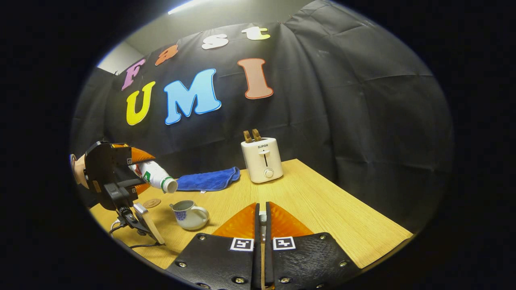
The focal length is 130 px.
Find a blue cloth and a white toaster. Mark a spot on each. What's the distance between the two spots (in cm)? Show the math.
Blue cloth: pixel (207, 180), depth ≈ 47.7 cm
White toaster: pixel (263, 159), depth ≈ 43.8 cm
Offset in the image plane ≈ 24.3 cm
Depth offset = 47.7 - 43.8 = 3.9 cm
Total distance = √(offset in the image plane² + depth offset²) = √(24.3² + 3.9²) = 24.6 cm
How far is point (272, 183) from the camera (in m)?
0.43
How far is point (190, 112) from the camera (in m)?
0.62
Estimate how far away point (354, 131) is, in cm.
42.9
